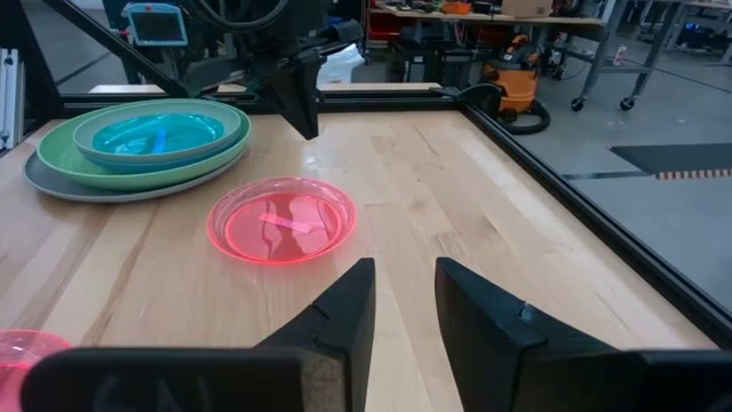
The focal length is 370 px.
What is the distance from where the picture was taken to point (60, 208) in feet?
1.336

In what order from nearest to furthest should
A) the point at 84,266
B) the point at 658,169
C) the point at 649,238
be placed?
the point at 84,266 → the point at 649,238 → the point at 658,169

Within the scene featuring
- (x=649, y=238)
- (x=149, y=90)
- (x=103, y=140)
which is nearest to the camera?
(x=103, y=140)

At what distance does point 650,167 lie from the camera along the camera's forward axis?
2.535 m

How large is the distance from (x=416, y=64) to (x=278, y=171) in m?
2.758

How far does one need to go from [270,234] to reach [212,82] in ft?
0.518

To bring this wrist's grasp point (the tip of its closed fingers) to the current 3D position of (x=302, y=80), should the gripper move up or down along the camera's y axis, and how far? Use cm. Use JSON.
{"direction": "up", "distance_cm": 14.5}

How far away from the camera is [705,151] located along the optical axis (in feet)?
9.171

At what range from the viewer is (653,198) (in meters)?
2.207

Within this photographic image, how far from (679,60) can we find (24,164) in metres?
6.636

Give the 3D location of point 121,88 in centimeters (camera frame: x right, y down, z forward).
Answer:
(-47.6, -23.6, 71.5)

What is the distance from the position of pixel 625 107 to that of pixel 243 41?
13.799 feet

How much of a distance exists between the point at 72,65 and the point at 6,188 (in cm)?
387.4

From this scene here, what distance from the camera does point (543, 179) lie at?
0.511 m

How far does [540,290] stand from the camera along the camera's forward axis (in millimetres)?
348

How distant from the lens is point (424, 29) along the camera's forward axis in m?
3.268

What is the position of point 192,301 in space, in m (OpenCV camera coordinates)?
(-0.148, 0.078, 0.314)

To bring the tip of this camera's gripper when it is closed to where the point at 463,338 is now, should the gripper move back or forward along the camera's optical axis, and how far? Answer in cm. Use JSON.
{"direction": "back", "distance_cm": 2.7}

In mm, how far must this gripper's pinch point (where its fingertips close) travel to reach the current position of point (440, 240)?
299

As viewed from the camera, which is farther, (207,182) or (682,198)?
(682,198)

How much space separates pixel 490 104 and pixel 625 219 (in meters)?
1.744

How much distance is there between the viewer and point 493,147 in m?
0.606

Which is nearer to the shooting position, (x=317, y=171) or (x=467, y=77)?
(x=317, y=171)

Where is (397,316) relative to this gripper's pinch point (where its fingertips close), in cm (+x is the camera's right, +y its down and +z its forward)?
(1.5, 7.1, 20.5)

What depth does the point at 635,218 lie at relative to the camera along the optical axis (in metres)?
2.026

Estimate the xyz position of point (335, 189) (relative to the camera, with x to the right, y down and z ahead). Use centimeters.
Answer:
(-4.0, -2.6, 47.1)

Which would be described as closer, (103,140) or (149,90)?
(103,140)
